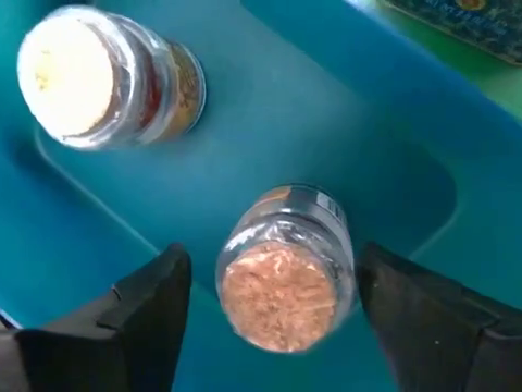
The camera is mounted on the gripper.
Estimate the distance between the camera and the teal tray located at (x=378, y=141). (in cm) 13.1
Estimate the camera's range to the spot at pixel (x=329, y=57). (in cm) 12.6
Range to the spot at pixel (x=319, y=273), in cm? 8.2
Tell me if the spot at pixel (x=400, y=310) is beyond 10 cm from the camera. no
